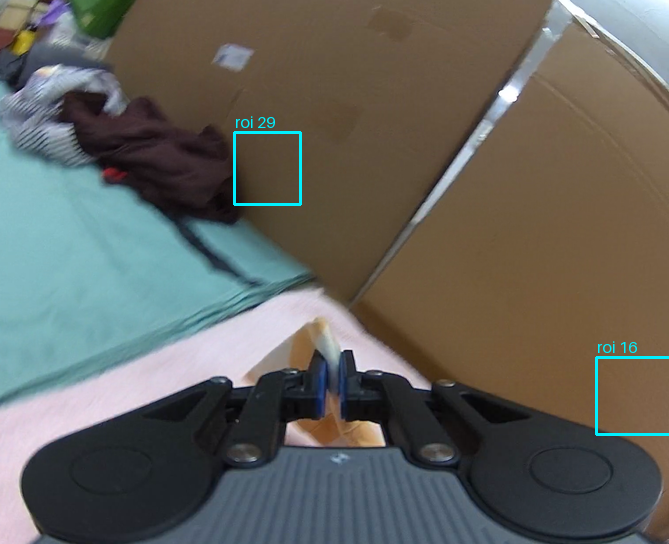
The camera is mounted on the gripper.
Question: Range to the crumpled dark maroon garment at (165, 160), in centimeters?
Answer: 35.0

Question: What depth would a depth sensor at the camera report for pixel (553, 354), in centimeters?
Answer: 32.7

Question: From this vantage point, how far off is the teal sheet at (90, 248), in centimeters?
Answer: 23.4

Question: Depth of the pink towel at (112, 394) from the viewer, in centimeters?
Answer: 14.7

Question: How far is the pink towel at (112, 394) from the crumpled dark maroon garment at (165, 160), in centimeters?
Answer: 30.0

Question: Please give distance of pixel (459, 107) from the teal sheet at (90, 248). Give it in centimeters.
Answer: 42.3

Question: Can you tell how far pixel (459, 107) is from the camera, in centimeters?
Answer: 34.5

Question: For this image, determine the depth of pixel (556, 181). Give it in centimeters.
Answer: 30.3

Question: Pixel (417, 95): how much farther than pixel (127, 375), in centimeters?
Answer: 19.6

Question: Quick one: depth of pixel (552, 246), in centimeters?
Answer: 31.5

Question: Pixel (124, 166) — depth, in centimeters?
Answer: 35.2

